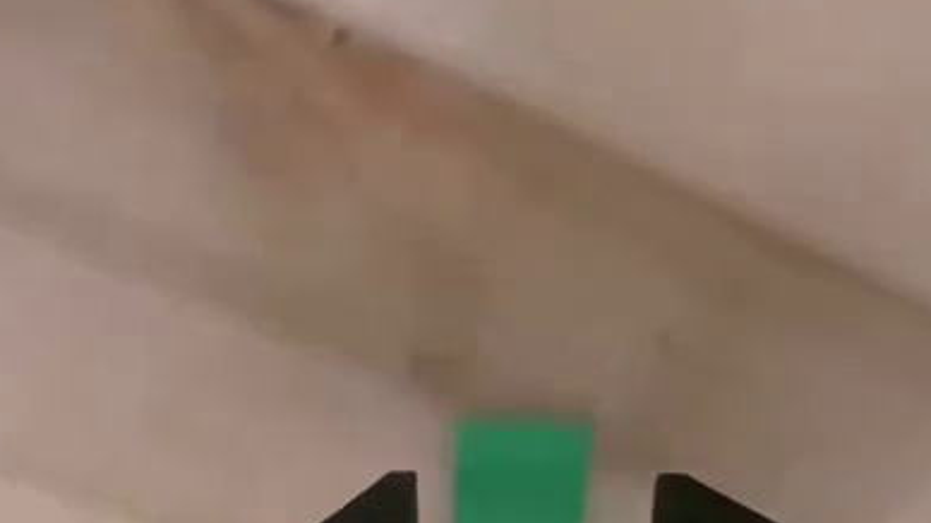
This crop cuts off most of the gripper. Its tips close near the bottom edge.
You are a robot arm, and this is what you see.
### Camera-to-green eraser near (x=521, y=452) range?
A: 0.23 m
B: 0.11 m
B

